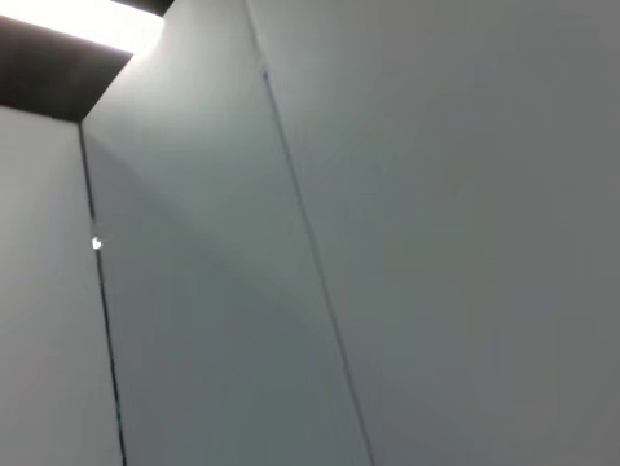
Relative to the camera, point (225, 171) is deeper than point (504, 65) by 28.7 cm.
The actual distance between point (429, 118) and point (225, 171) is close to 29.9 cm.
Comparing how far point (429, 118) and point (602, 448) are from the camera, the nearer is point (602, 448).
